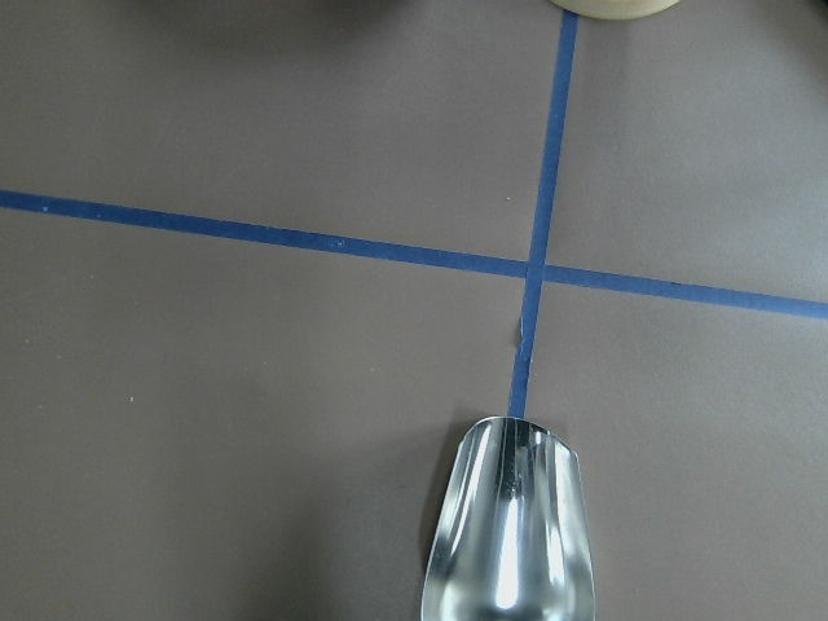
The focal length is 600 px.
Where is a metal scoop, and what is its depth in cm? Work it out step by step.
Pixel: (510, 550)
Edge pixels: (440, 518), (585, 518)
Span in the image = 585 - 440 = 145 px
Physical span: about 8.5 cm
Distance = focal length * physical span / span in the image = 600 * 8.5 / 145 = 35.2 cm
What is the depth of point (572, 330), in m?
0.36
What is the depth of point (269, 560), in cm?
35.4
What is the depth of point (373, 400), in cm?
35.8
